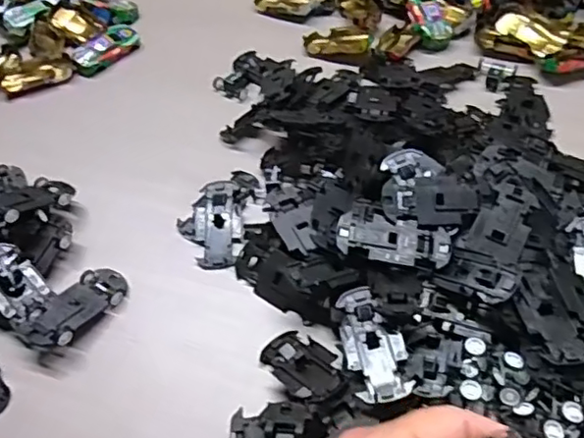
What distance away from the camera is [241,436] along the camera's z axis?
315 millimetres

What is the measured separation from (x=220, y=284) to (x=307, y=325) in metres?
0.063

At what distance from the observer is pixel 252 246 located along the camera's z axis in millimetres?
390

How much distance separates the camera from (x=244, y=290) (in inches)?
15.14

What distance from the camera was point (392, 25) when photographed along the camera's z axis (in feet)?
1.751

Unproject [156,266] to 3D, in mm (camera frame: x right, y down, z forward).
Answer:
(-88, 31, 402)

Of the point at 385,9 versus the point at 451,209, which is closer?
the point at 451,209

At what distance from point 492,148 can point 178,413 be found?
0.799ft

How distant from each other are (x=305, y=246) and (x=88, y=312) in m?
0.138

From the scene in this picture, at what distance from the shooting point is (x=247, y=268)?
389 millimetres

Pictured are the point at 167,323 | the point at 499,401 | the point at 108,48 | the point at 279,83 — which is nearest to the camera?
the point at 499,401

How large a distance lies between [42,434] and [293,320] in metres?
0.150

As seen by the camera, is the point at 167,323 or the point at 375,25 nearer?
the point at 167,323

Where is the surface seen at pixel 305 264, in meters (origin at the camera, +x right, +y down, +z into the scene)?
(0.008, 0.027, 0.357)

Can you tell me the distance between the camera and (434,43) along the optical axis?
514 mm

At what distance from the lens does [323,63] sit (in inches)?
19.86

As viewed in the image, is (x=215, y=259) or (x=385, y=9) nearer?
(x=215, y=259)

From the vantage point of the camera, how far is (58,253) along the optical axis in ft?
1.330

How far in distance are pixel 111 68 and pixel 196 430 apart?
0.346m

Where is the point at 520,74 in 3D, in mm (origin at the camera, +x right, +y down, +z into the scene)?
(184, -116, 480)

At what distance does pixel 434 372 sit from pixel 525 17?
0.330 m

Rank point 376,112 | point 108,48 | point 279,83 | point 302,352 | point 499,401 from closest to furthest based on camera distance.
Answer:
1. point 499,401
2. point 302,352
3. point 376,112
4. point 279,83
5. point 108,48

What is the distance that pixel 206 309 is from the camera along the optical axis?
37.7 centimetres
